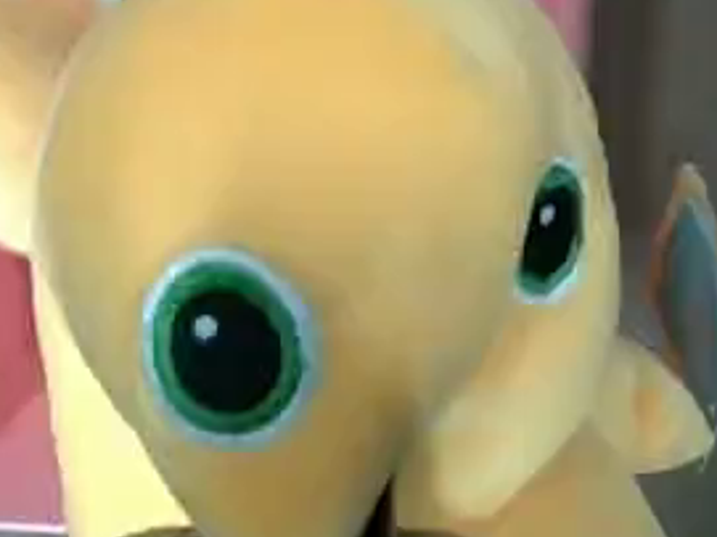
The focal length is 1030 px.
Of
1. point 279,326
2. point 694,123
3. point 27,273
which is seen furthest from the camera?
point 27,273

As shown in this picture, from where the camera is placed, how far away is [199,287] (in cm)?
11.4

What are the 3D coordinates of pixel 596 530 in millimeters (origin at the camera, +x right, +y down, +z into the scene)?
(33, 36, 148)

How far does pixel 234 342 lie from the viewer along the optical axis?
0.115m

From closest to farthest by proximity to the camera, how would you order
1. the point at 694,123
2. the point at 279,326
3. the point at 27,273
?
the point at 279,326
the point at 694,123
the point at 27,273

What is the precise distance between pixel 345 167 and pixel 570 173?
3.7cm

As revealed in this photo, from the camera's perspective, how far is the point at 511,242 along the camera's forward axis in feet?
0.428

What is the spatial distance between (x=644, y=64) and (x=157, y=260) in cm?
29.0

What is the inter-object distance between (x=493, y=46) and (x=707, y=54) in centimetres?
25.7

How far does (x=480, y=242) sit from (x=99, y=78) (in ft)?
0.167

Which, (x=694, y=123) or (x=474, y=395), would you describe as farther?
(x=694, y=123)

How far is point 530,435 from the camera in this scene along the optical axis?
0.137m

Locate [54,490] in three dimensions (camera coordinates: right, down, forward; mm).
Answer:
(-119, 86, 413)

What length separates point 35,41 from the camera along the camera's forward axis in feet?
0.830

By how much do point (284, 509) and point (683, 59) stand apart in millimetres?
293

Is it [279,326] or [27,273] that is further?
[27,273]

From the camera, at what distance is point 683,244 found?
40.0cm

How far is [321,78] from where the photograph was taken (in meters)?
0.120

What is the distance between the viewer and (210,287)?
114mm

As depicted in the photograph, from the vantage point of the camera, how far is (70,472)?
143 mm

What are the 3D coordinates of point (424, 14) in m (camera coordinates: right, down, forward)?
(0.008, -0.032, 0.127)

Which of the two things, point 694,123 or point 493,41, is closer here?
point 493,41
